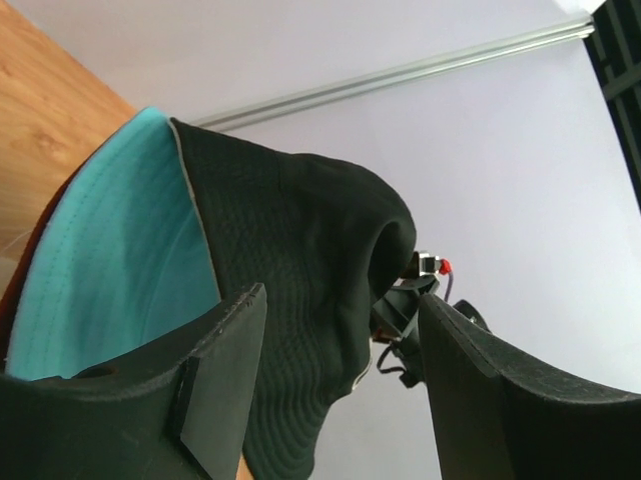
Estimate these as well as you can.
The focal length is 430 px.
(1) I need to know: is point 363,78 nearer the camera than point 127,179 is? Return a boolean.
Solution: False
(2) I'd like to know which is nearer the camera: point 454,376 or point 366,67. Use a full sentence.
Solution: Comparing point 454,376 and point 366,67, the smaller distance from the camera belongs to point 454,376.
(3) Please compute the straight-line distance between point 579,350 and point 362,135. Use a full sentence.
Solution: Taking depth into account, point 579,350 and point 362,135 are 642 mm apart.
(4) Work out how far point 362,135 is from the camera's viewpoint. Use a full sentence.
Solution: From where the picture was taken, point 362,135 is about 905 mm away.
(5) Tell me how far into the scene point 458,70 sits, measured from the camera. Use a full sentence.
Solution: The camera's distance to point 458,70 comes out to 904 mm.
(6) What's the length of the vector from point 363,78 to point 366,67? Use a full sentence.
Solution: The real-world distance between point 363,78 and point 366,67 is approximately 24 mm.
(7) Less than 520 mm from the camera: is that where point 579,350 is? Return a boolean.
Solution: False
